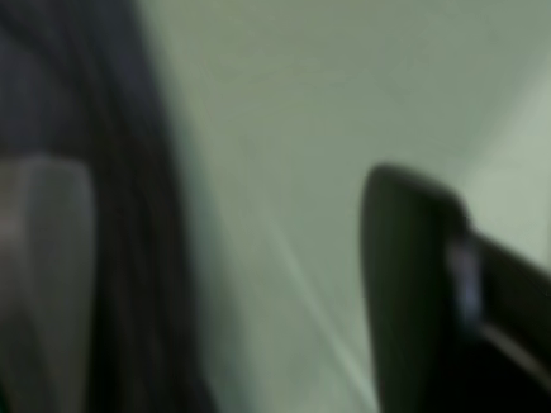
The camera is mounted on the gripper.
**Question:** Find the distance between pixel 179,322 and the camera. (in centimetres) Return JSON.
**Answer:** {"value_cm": 17.8}

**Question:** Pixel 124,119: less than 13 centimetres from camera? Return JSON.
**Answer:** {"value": false}

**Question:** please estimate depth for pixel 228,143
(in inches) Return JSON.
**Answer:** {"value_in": 7.3}

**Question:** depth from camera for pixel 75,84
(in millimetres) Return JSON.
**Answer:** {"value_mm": 187}

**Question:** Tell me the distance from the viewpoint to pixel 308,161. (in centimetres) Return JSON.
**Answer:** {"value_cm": 18.4}

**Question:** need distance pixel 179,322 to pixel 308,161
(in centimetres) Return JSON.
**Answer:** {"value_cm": 5.4}

